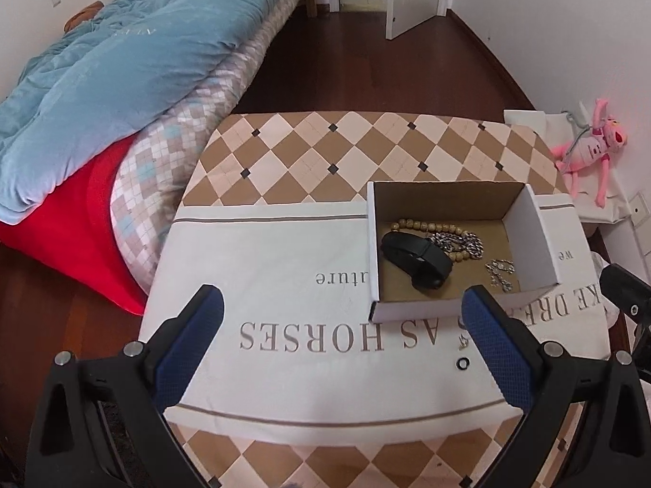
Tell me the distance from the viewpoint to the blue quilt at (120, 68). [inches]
It's 13.2 inches away.
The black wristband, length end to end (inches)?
around 2.8 inches
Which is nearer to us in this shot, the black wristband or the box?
The black wristband is nearer.
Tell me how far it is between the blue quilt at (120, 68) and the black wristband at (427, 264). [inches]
Roughly 20.6 inches in a straight line.
